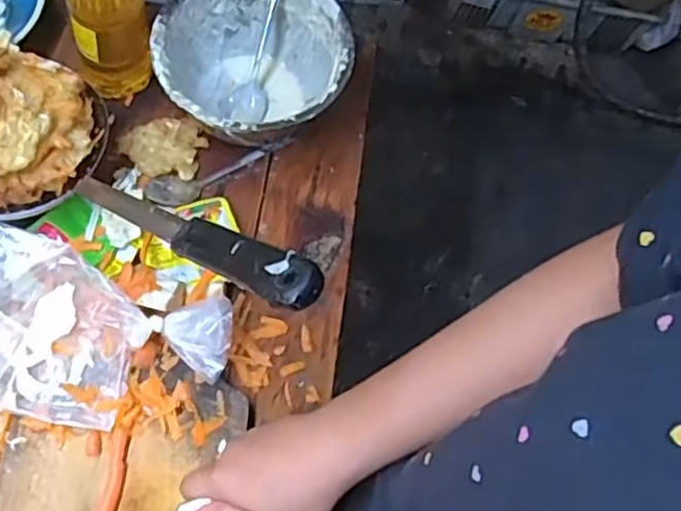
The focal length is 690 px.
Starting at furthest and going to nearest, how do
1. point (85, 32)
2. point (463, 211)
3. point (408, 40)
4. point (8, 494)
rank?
point (408, 40)
point (463, 211)
point (85, 32)
point (8, 494)

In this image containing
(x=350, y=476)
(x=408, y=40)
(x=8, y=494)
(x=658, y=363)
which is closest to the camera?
(x=658, y=363)

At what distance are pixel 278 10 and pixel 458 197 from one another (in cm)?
98.2

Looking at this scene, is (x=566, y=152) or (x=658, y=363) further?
(x=566, y=152)

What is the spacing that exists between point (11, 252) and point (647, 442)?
0.453 m

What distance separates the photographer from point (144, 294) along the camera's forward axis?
54.5 cm

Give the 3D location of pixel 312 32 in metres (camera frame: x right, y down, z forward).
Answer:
(-0.027, -0.212, 0.647)

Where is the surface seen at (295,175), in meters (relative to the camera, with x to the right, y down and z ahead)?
(-0.044, -0.076, 0.645)

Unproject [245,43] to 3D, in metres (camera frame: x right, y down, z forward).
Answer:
(-0.097, -0.216, 0.681)

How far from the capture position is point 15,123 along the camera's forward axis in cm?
51.0

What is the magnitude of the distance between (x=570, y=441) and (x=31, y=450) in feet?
1.305

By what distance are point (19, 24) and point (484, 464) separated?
572mm

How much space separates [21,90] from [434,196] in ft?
3.746

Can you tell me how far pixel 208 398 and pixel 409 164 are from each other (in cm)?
112.4

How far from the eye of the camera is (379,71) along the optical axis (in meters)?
1.707

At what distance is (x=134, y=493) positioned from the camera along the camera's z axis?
51.0 cm

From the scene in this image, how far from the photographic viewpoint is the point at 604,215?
1.542 m

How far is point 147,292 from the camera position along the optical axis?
1.793 feet

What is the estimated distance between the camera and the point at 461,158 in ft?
5.242

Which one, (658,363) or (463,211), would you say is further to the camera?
(463,211)

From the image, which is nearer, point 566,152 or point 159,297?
point 159,297

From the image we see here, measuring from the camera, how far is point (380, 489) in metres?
0.447

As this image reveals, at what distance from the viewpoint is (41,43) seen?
0.690 metres
